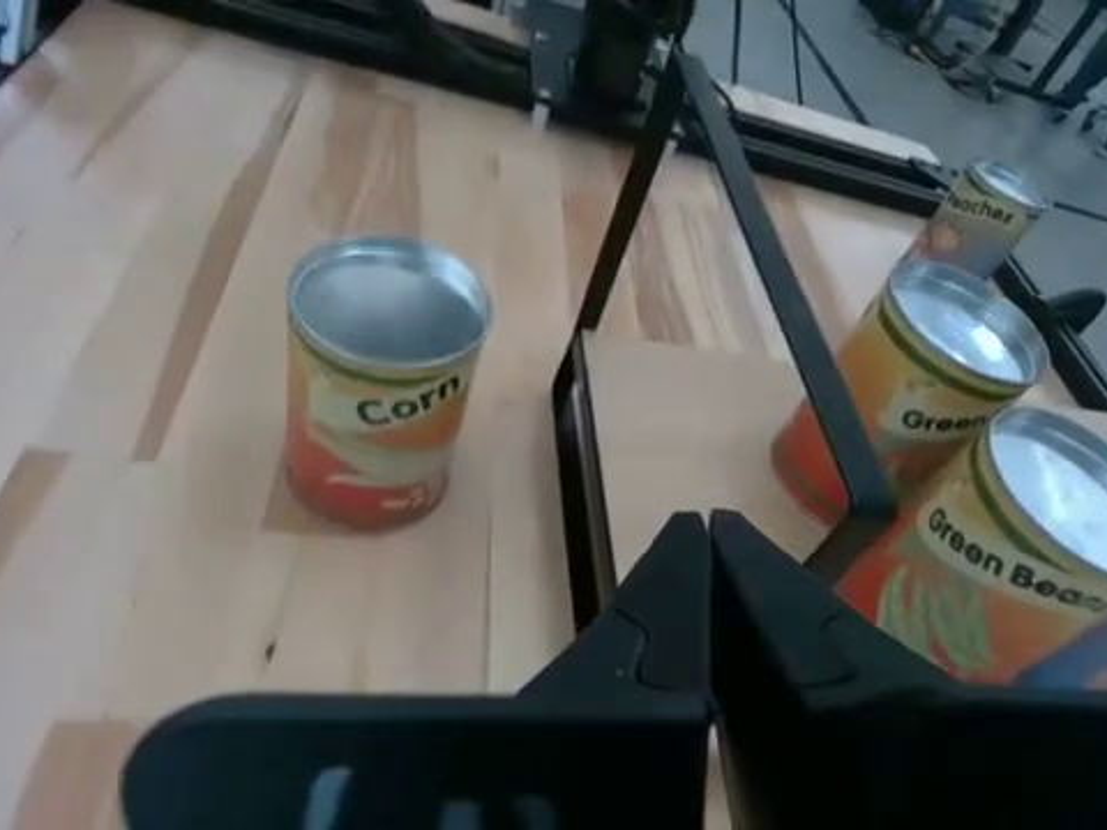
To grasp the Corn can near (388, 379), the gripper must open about 6.2 cm.
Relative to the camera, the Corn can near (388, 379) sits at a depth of 24.3 cm.
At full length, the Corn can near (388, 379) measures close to 11.4 cm.
